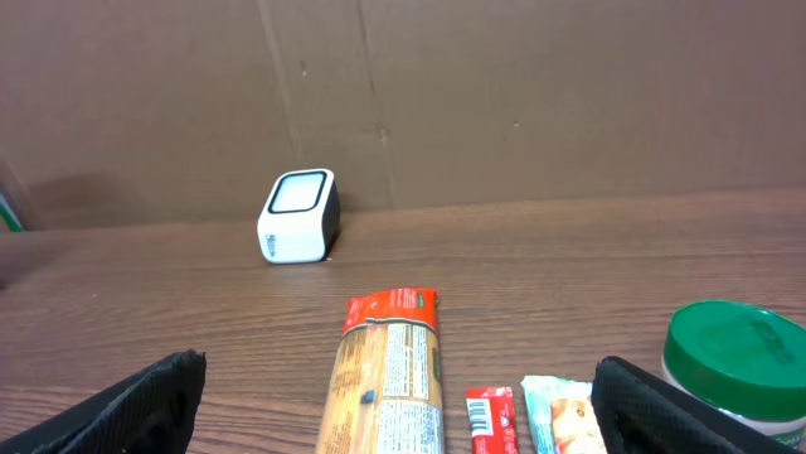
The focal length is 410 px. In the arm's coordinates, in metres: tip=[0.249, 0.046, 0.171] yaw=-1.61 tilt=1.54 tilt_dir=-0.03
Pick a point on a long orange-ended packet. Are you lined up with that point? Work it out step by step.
Long orange-ended packet: pixel (388, 370)
Spot straight below the gripper: below the picture
Offset right in the picture: about -0.032 m
Offset up in the picture: about 0.151 m
Picture right, in the arm's axes = (cos(yaw), sin(yaw)) = (cos(-1.61), sin(-1.61)) = (-0.039, -0.999)
Picture up, in the arm's axes = (-sin(yaw), cos(yaw)) = (0.999, -0.039)
Move = offset right * picture right + offset up * picture up = -0.032 * (-0.039, -0.999) + 0.151 * (0.999, -0.039) = (0.152, 0.026) m
New position = tip + move = (0.249, 0.046) + (0.152, 0.026) = (0.401, 0.072) m
Distance to move = sqrt(0.152^2 + 0.026^2) = 0.154 m
Lined up (within 0.02 m)? 0.154 >= 0.02, so no
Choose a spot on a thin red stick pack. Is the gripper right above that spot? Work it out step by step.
Thin red stick pack: pixel (491, 420)
Spot straight below the gripper: below the picture
Offset right in the picture: about 0.036 m
Offset up in the picture: about 0.119 m
Picture right, in the arm's axes = (cos(yaw), sin(yaw)) = (cos(-1.61), sin(-1.61)) = (-0.039, -0.999)
Picture up, in the arm's axes = (-sin(yaw), cos(yaw)) = (0.999, -0.039)
Move = offset right * picture right + offset up * picture up = 0.036 * (-0.039, -0.999) + 0.119 * (0.999, -0.039) = (0.117, -0.041) m
New position = tip + move = (0.249, 0.046) + (0.117, -0.041) = (0.366, 0.005) m
Distance to move = sqrt(0.117^2 + (-0.041)^2) = 0.124 m
Lined up (within 0.02 m)? 0.124 >= 0.02, so no
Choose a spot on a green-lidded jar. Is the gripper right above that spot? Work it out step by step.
Green-lidded jar: pixel (739, 357)
Spot straight below the gripper: below the picture
Offset right in the picture: about 0.160 m
Offset up in the picture: about 0.087 m
Picture right, in the arm's axes = (cos(yaw), sin(yaw)) = (cos(-1.61), sin(-1.61)) = (-0.039, -0.999)
Picture up, in the arm's axes = (-sin(yaw), cos(yaw)) = (0.999, -0.039)
Move = offset right * picture right + offset up * picture up = 0.160 * (-0.039, -0.999) + 0.087 * (0.999, -0.039) = (0.081, -0.163) m
New position = tip + move = (0.249, 0.046) + (0.081, -0.163) = (0.330, -0.117) m
Distance to move = sqrt(0.081^2 + (-0.163)^2) = 0.182 m
Lined up (within 0.02 m)? 0.182 >= 0.02, so no
